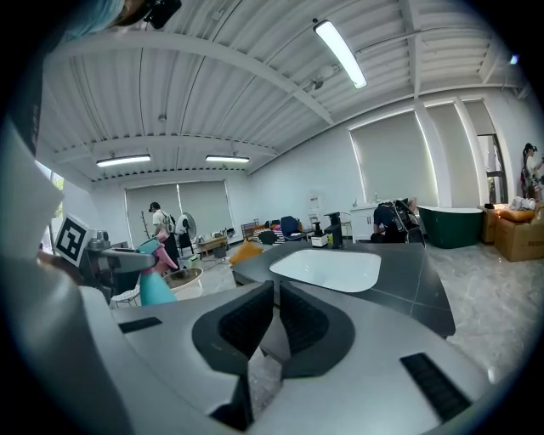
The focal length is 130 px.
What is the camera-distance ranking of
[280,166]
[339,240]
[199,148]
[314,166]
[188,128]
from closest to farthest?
[339,240] < [188,128] < [199,148] < [314,166] < [280,166]

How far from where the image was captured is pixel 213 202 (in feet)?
14.696

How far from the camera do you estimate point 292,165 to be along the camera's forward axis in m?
3.715

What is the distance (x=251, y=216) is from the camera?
530.2 centimetres

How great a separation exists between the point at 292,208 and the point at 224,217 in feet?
8.486

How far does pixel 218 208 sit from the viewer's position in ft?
15.060

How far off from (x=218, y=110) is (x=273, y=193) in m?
3.062

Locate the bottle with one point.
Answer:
(156, 285)

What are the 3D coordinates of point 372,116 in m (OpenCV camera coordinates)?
(2.165, -2.237, 1.938)

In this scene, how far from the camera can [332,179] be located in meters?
2.962

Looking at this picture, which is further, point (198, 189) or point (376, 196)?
point (198, 189)

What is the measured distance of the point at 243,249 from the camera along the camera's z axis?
2125 millimetres

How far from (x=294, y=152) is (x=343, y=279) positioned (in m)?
3.878

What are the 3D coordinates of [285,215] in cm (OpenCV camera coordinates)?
(38.1, -11.2, 428.2)

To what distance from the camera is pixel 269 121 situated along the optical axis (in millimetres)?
2376

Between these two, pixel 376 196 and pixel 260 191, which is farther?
pixel 260 191

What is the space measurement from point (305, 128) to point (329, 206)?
2.157m

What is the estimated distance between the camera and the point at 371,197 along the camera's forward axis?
244.0cm
